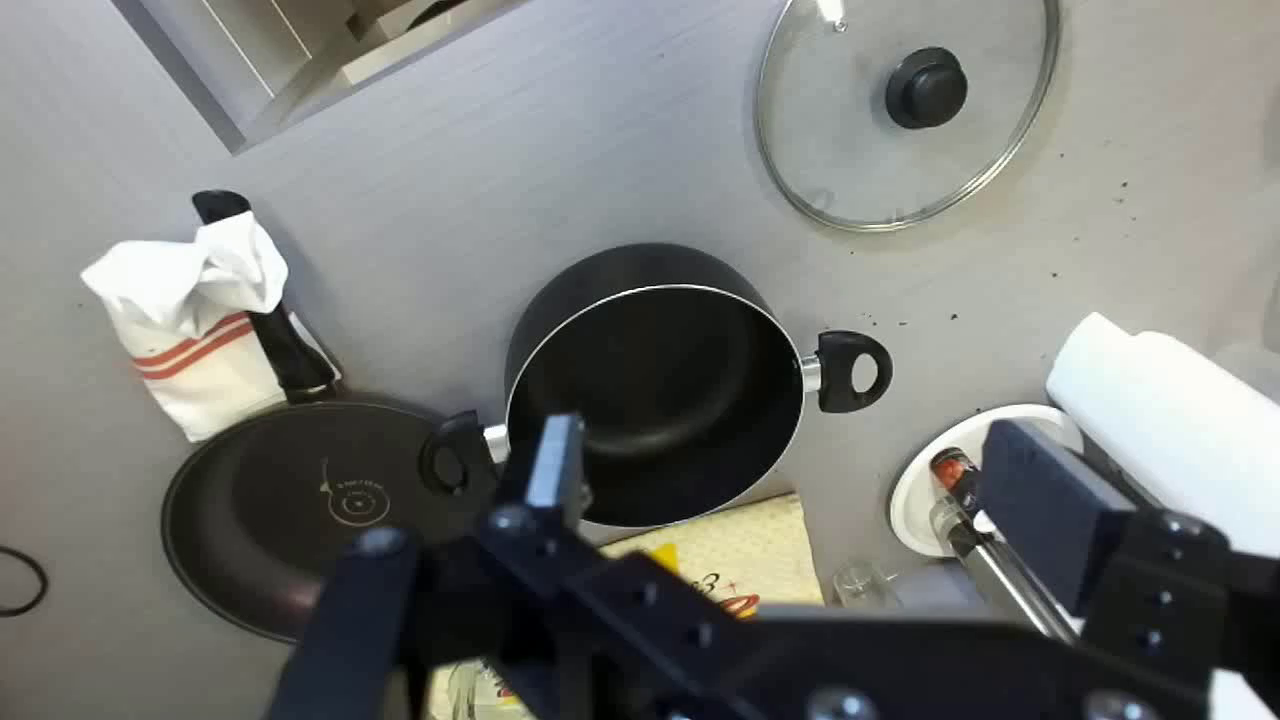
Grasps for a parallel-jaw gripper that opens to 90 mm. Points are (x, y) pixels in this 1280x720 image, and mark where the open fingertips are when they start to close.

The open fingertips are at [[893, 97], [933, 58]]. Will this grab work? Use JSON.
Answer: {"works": false, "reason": "too_narrow"}

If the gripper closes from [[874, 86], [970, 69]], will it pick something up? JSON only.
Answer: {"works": true}

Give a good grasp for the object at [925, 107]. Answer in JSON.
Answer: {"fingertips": [[891, 135], [950, 35]]}

